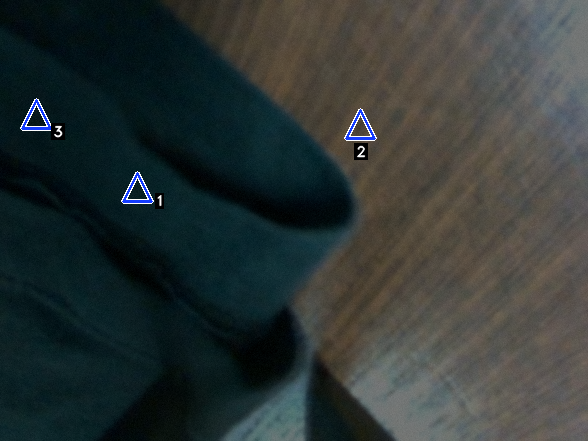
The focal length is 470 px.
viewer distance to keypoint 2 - 6.9 centimeters.
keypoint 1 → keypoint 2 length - 3.6 centimeters.
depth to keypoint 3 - 7.1 centimeters.
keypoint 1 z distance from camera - 7.4 centimeters.
